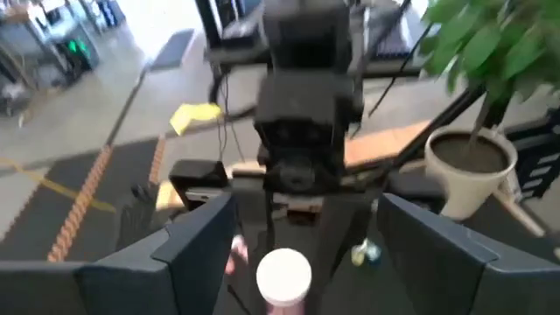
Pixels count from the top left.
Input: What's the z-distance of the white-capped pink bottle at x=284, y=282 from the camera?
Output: 0.13 metres
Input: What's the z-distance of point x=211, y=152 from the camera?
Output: 2.21 metres
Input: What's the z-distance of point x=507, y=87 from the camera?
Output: 0.29 metres
